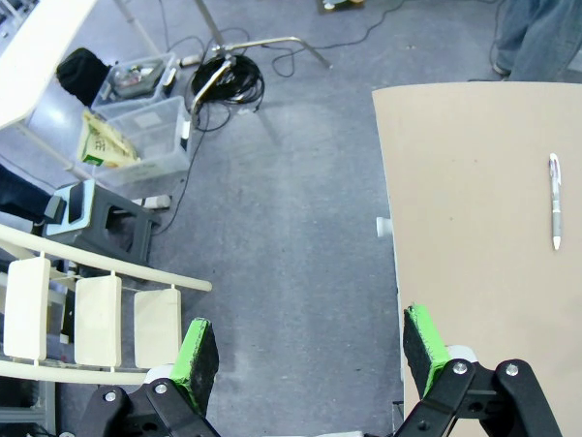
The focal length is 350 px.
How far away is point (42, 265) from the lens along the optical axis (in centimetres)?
84.0

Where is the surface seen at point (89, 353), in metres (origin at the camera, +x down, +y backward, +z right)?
(0.443, -0.974, -0.671)

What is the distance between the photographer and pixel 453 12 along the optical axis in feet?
5.505

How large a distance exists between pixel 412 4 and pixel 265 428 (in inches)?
91.77

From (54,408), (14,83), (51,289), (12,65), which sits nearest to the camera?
(14,83)

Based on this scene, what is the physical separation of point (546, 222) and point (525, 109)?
187mm

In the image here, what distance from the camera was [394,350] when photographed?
116.5cm

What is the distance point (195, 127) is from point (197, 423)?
5.994ft

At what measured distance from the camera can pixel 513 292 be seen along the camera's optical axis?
0.362 meters

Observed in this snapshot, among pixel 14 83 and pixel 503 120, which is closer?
pixel 503 120

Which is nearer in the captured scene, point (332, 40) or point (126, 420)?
point (126, 420)

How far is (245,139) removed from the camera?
1.646 metres

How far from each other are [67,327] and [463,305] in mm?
1886

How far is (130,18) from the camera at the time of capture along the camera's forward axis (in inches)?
63.31

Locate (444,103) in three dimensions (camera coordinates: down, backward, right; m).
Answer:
(-0.174, -0.475, 0.231)

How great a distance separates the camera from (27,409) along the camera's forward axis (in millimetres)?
1163

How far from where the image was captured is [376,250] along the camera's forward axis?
4.304 feet

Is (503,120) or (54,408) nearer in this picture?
(503,120)

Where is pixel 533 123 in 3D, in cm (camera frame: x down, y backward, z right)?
(-14.6, -43.0, 36.6)

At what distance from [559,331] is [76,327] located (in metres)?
1.301

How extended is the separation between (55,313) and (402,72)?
220.7 cm

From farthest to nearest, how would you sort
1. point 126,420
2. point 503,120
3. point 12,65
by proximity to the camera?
point 12,65 > point 503,120 > point 126,420

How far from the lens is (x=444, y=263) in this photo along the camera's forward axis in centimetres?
39.8
